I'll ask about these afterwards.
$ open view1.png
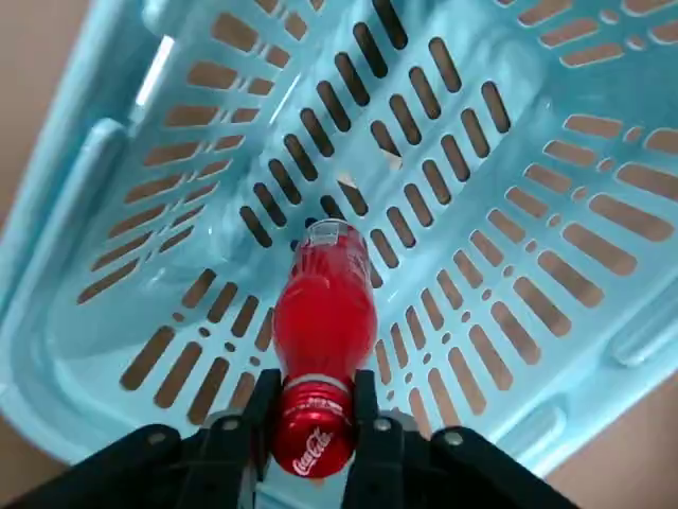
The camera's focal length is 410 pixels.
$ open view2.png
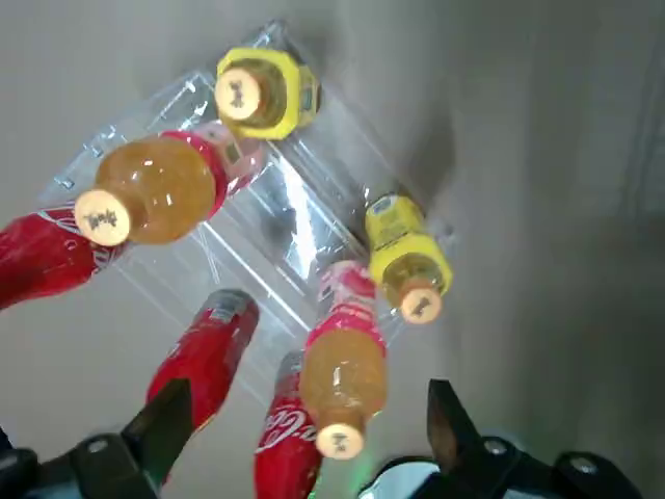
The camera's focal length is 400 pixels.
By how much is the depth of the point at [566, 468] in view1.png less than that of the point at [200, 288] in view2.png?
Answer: 12.2cm.
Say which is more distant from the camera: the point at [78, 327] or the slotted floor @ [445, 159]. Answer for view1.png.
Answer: The slotted floor @ [445, 159].
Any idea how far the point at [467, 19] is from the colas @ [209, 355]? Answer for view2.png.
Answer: Around 40.5cm.
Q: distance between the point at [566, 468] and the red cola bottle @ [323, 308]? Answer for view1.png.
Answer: Around 40.2cm.
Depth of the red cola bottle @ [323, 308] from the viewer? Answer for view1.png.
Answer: Around 16.5cm.
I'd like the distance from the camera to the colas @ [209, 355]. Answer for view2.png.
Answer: Around 28.9cm.
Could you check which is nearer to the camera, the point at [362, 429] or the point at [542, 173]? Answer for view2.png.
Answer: The point at [362, 429].
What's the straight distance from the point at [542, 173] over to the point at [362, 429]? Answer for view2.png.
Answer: Around 37.0cm.
